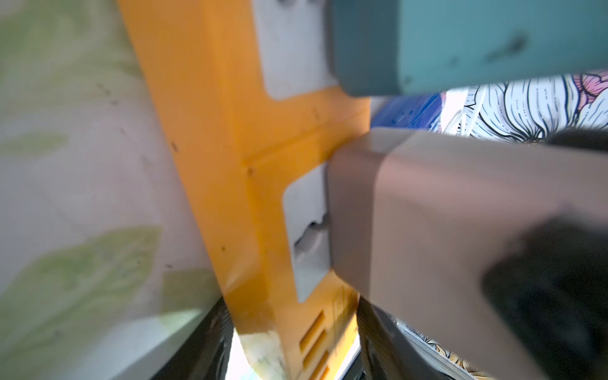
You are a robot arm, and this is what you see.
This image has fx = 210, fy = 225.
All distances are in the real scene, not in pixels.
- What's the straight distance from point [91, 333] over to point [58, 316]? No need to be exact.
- approx. 1cm
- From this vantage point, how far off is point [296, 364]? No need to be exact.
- approx. 7cm
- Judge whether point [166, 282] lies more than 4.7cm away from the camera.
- yes
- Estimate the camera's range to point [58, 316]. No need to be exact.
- approx. 5cm
